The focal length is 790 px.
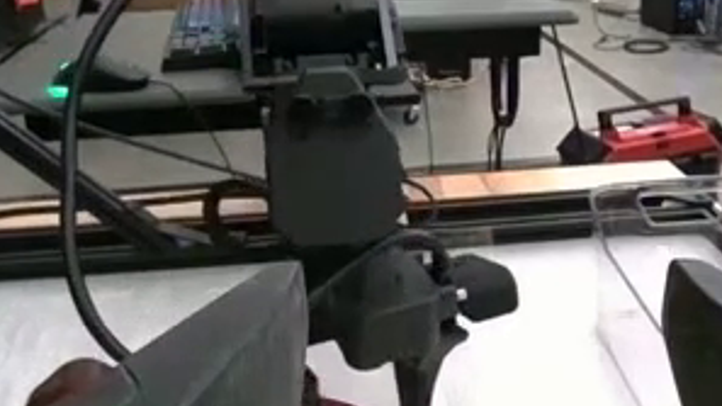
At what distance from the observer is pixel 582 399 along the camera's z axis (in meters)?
0.534

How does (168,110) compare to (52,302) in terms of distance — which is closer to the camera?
(52,302)

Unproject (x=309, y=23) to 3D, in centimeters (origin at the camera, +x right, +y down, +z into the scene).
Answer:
(-2.4, -8.7, 37.8)

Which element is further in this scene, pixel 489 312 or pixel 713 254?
pixel 713 254

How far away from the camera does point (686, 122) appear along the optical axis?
7.994 ft

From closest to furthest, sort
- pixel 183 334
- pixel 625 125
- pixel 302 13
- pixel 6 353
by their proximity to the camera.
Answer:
pixel 183 334
pixel 302 13
pixel 6 353
pixel 625 125

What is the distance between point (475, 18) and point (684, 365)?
1.056 m

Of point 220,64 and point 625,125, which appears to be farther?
point 625,125

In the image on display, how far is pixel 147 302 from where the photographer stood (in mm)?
702

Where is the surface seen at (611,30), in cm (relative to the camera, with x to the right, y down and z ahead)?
(171.1, -117.6, 521.0)

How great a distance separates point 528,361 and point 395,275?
0.241 meters

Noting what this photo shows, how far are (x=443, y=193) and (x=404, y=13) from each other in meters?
0.375

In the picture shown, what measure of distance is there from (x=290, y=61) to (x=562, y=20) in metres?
0.831

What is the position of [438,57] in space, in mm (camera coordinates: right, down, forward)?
(115, -213, 1138)

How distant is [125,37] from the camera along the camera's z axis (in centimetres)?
138.2

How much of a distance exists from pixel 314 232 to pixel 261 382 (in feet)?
0.848

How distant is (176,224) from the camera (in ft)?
2.572

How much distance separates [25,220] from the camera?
86.5 centimetres

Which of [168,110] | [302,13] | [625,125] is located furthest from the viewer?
[625,125]

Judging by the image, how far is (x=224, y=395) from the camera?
0.256ft

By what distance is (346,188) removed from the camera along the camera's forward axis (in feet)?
1.136

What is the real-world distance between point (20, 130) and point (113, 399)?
704mm

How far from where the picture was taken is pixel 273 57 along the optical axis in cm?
38.1
